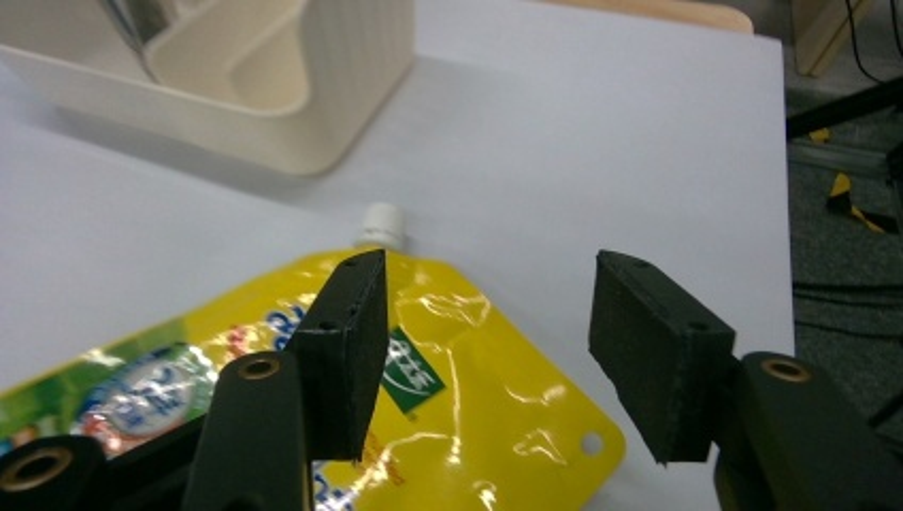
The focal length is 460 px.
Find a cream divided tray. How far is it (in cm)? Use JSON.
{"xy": [277, 71], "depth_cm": 29.5}
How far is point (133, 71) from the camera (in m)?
0.308
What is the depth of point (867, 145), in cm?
104.2
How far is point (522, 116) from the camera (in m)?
0.267
